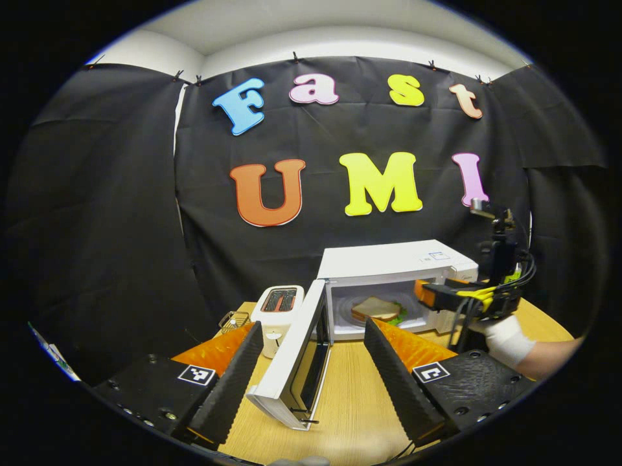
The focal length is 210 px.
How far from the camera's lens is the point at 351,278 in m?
0.428

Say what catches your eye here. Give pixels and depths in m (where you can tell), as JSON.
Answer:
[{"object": "white microwave", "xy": [396, 262], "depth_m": 0.477}, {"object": "small wire rack", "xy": [233, 319]}, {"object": "sandwich", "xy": [377, 309], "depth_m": 0.524}, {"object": "white toaster", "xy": [278, 310], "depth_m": 0.449}]

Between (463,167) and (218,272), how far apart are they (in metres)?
1.237

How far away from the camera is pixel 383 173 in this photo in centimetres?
79.8

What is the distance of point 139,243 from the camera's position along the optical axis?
55.4 centimetres

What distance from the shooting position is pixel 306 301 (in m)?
0.363

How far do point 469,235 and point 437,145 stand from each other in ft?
1.647

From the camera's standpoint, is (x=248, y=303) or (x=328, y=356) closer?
(x=328, y=356)

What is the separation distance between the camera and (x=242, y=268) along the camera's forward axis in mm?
812

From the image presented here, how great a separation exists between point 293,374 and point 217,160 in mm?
870

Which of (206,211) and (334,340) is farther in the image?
(206,211)

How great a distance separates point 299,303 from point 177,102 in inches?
42.70

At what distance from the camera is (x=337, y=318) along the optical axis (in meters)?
0.558

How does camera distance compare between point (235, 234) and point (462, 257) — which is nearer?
point (462, 257)

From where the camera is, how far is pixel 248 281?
2.707 ft

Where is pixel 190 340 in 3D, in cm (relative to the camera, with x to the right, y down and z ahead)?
(-53.8, 53.5, 68.0)

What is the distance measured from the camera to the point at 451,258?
0.443 meters

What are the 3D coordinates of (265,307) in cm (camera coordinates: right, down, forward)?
(-11.1, 20.6, 47.0)
